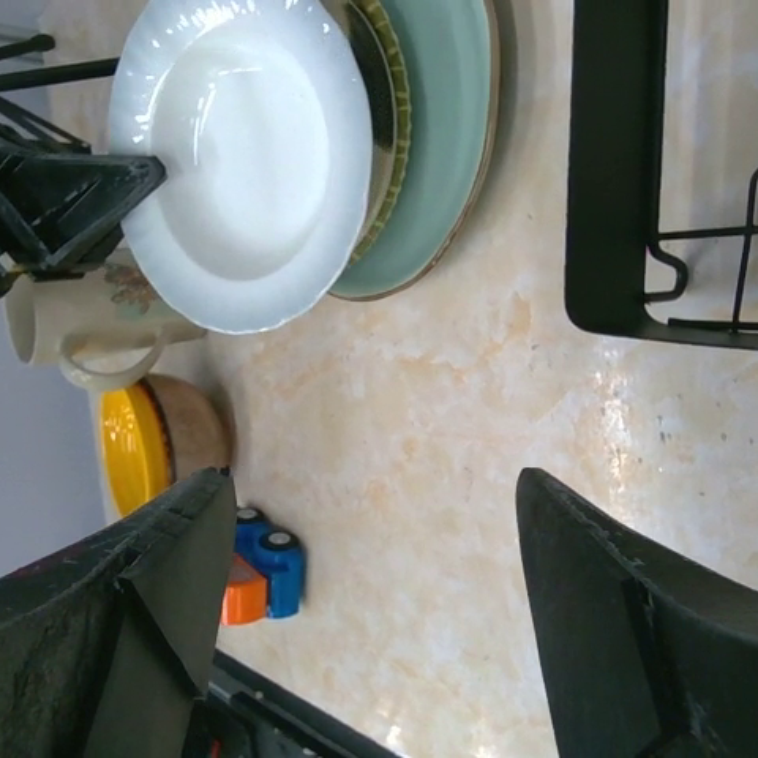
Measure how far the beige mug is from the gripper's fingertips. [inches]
16 inches
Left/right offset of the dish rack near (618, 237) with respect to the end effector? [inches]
3 inches to the right
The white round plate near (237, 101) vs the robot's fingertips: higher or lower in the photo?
Higher
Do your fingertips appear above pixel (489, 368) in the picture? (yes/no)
No
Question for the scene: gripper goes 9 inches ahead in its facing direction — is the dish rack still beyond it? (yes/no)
No
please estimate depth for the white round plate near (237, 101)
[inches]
14 inches
